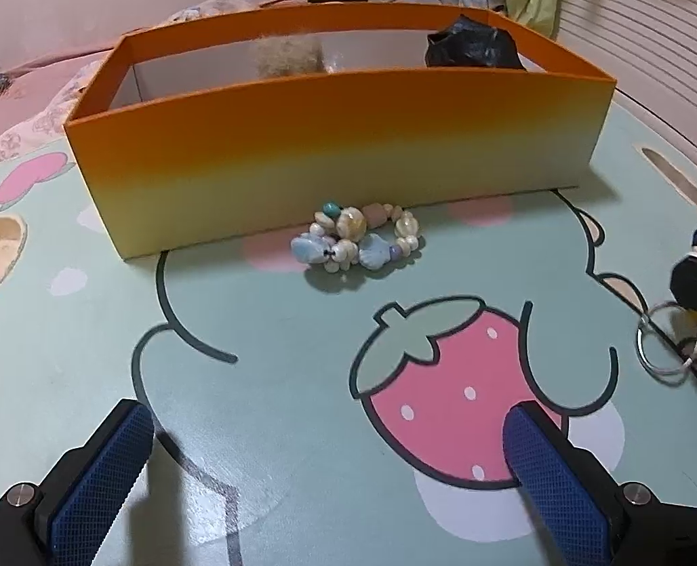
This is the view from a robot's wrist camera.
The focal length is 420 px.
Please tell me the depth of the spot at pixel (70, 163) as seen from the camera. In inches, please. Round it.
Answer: 9 in
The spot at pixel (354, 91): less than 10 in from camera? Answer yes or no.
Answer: Yes
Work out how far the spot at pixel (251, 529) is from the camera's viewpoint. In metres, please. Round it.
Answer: 0.10 m
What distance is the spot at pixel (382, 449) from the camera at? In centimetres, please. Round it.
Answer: 11 cm
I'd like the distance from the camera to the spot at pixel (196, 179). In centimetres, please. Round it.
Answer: 14 cm
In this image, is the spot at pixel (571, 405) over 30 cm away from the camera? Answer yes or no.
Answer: No
